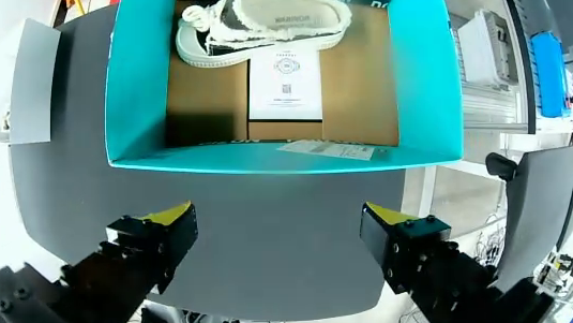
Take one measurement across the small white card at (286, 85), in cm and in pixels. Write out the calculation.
True size ≈ 11.2 cm
Opposite edges: (250, 85), (320, 85)
Apparent size = 320 - 250 = 70 px
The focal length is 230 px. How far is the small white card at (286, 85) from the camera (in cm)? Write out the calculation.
Depth = focal length * true size / apparent size = 230 * 11.2 / 70 = 36.8 cm
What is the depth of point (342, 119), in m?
0.348
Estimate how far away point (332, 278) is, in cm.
35.4
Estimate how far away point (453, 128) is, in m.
0.215
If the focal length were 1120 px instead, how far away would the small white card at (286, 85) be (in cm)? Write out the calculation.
Depth = focal length * true size / apparent size = 1120 * 11.2 / 70 = 179.2 cm
